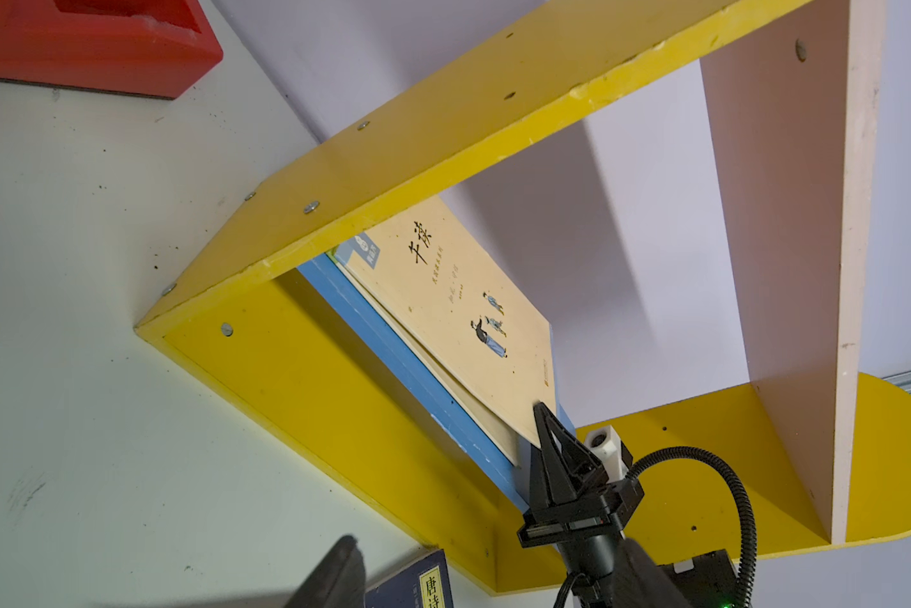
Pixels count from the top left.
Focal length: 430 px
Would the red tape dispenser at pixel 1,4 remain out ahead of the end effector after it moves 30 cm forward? No.
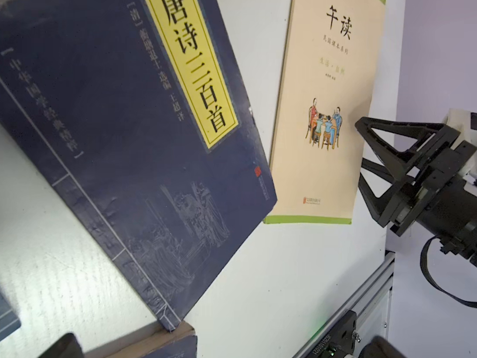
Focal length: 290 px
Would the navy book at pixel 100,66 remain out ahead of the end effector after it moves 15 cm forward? No.
